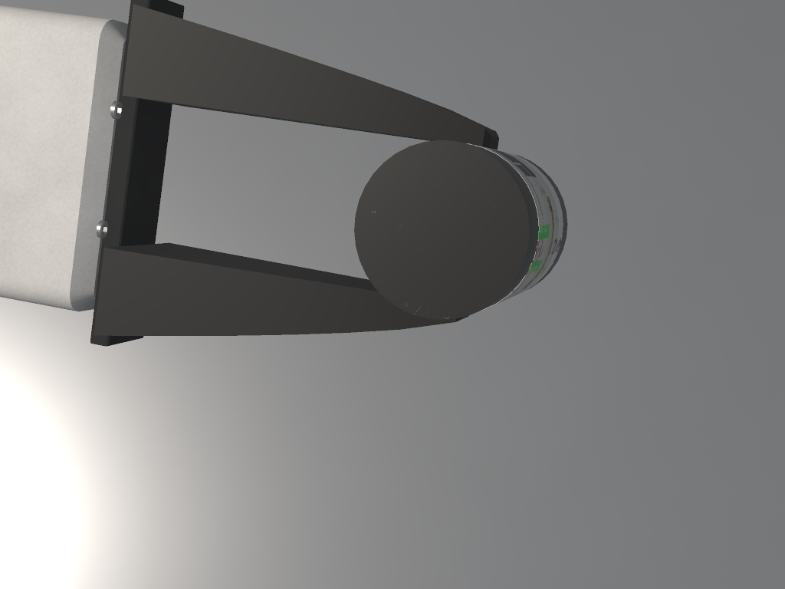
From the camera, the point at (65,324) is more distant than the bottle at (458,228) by 8.9 inches.
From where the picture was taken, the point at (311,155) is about 21.4 inches away.
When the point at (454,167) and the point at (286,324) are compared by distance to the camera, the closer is the point at (454,167).
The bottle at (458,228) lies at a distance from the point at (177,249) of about 4.5 inches.
